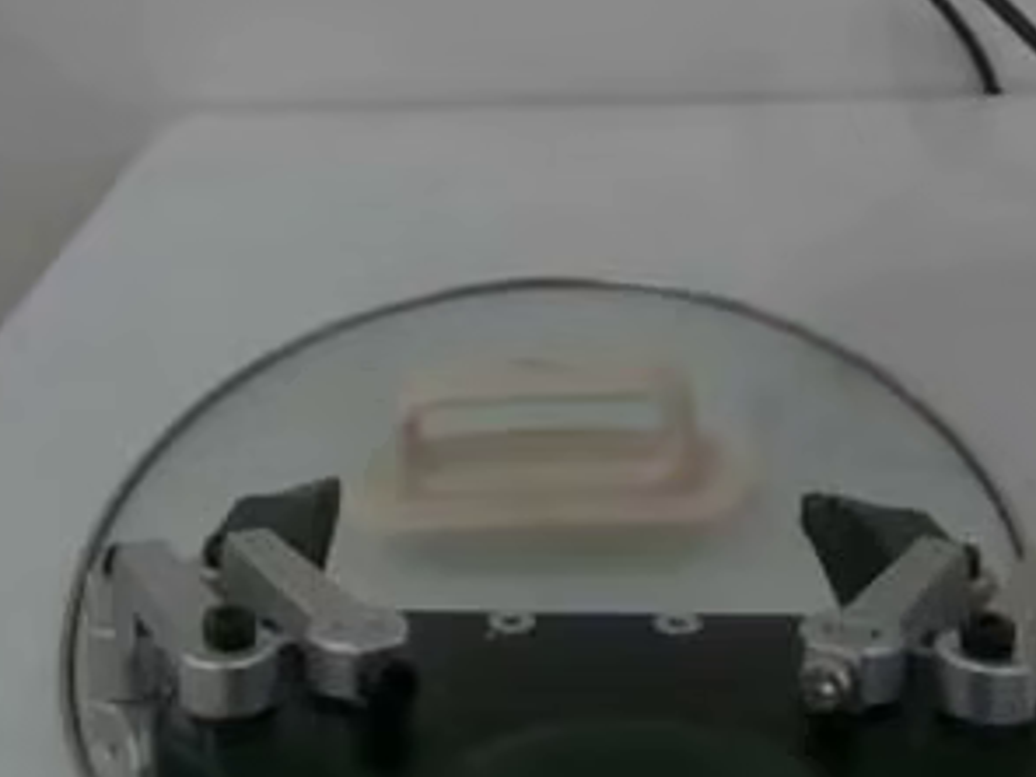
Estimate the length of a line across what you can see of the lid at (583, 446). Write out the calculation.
True size ≈ 27.1 cm
Edge pixels: (158, 439), (966, 454)
Size in pixels = √((966 - 158)² + (454 - 439)²) = 808 px
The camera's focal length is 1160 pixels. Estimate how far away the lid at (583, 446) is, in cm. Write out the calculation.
Distance = focal length · true size / size in pixels = 1160 · 27.1 / 808 = 38.9 cm
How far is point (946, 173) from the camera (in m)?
0.528
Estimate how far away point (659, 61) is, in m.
0.608
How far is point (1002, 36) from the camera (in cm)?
59.6
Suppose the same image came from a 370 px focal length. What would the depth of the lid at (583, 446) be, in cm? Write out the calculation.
Distance = focal length · true size / size in pixels = 370 · 27.1 / 808 = 12.4 cm
